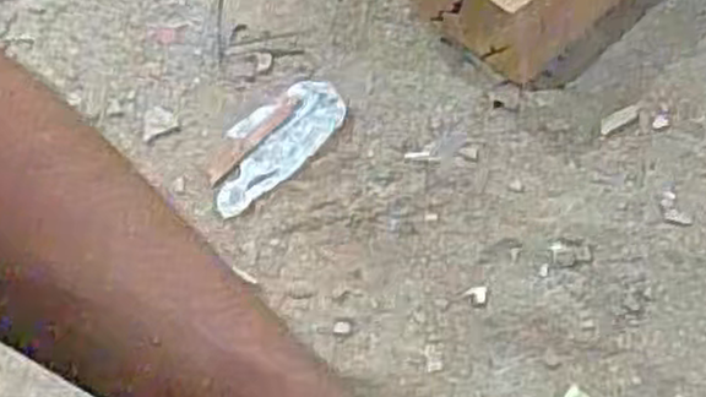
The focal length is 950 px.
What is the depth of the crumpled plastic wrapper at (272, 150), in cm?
59.0
